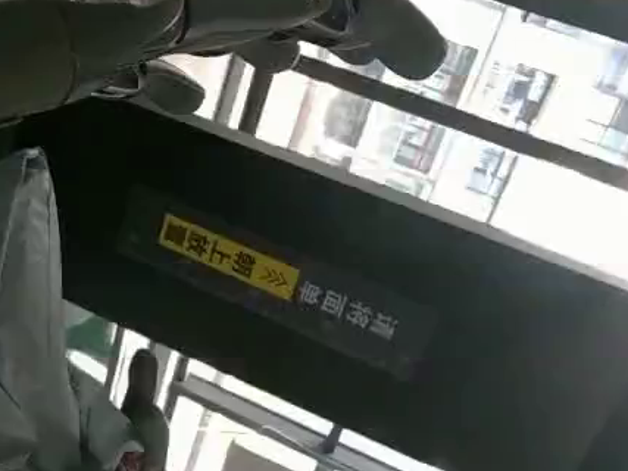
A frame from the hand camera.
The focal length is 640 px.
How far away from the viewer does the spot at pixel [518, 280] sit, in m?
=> 0.354 meters
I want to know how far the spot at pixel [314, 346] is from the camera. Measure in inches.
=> 15.8 inches
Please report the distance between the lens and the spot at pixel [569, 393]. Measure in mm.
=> 356 millimeters
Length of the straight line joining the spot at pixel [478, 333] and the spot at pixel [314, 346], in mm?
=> 101 millimeters
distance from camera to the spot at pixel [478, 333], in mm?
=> 367 millimeters
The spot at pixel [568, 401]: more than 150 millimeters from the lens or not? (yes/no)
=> yes
